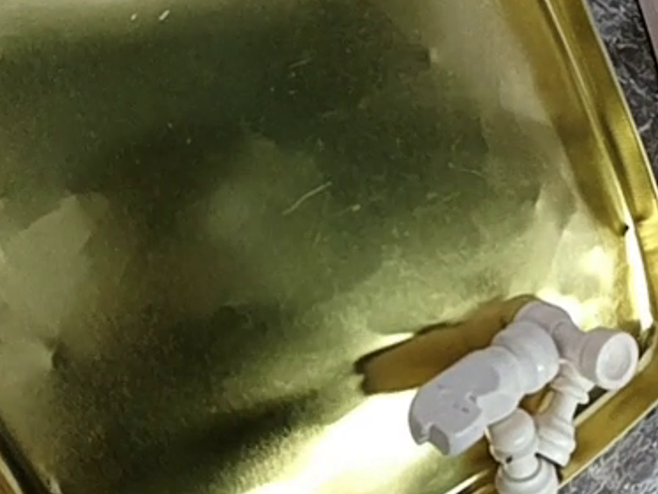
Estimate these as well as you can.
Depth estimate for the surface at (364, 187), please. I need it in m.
0.132
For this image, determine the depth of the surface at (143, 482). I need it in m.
0.122
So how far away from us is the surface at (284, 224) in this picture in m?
0.128
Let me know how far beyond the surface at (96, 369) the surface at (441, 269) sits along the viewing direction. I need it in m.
0.020
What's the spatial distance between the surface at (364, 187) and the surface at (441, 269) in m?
0.026
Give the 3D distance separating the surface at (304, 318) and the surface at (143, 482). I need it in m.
0.051
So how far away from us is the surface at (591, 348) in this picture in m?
0.119
